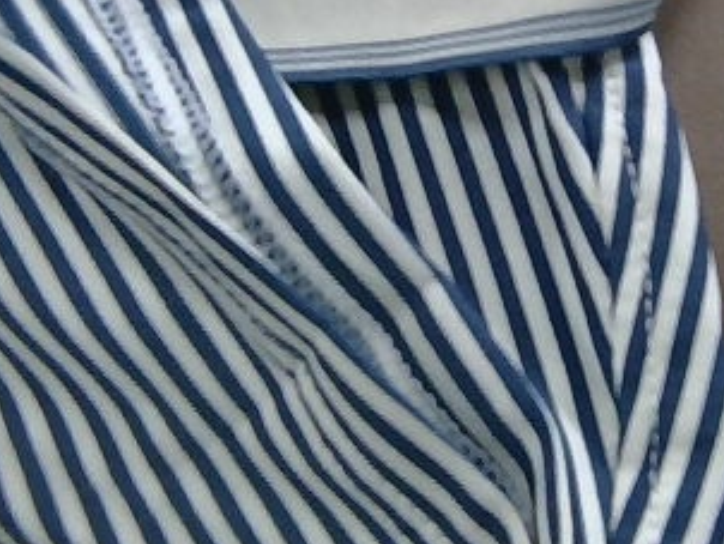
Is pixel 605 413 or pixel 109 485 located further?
pixel 109 485

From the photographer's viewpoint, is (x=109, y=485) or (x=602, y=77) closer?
(x=602, y=77)

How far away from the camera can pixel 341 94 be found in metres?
0.183

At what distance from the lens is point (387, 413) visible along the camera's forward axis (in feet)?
0.558

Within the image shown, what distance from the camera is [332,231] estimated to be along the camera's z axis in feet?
0.559

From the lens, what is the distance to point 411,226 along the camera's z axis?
177mm

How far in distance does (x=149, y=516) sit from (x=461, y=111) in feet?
0.266

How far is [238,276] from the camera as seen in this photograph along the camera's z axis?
17.7 centimetres

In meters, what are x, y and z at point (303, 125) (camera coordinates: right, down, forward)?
(-0.009, -0.023, 0.172)

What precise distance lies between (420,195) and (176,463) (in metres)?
0.058

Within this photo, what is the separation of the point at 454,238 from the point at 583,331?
25mm

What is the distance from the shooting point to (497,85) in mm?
173

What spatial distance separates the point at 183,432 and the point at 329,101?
59mm

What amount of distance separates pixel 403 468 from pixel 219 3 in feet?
0.267

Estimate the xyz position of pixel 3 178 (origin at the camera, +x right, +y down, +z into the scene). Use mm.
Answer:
(-59, -16, 192)

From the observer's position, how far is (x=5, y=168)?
0.192 meters

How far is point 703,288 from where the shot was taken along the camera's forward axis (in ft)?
0.522

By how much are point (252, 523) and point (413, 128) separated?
68mm

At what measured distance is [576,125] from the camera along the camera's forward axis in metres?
0.163

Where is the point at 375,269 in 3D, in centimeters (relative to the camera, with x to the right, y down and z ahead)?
(0.2, 0.0, 17.0)
